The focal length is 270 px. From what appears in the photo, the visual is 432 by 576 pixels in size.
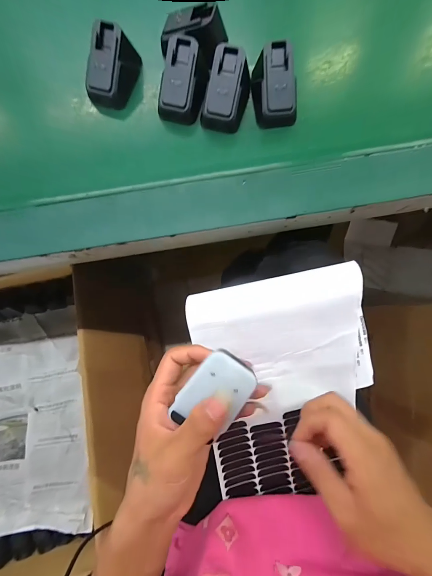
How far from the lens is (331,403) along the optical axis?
0.790 ft

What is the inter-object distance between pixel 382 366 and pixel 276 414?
466 millimetres

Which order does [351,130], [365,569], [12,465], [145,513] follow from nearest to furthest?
[145,513] → [365,569] → [12,465] → [351,130]

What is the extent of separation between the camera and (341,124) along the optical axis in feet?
3.866

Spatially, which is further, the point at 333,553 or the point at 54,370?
the point at 54,370

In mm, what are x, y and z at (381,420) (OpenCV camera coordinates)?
(380, 305, 619)

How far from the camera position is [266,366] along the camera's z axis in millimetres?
288

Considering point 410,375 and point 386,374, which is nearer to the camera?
point 410,375

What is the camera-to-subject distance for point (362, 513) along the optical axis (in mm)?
199

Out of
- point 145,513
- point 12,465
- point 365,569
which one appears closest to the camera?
point 145,513

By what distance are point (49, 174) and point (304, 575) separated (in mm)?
1399

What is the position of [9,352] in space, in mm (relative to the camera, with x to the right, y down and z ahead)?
(-456, 143, 596)

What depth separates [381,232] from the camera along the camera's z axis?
967 mm

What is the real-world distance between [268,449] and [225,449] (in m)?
0.049

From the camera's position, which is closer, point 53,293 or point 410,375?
point 410,375

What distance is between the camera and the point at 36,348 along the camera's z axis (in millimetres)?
606

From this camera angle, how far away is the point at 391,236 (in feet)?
3.199

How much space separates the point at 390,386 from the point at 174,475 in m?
0.606

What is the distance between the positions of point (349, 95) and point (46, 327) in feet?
4.522

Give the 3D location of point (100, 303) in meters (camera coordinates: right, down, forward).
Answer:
(-0.265, 0.036, 0.620)

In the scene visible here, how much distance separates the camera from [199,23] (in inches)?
10.45

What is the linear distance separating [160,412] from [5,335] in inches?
22.76

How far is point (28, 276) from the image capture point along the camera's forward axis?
765 millimetres
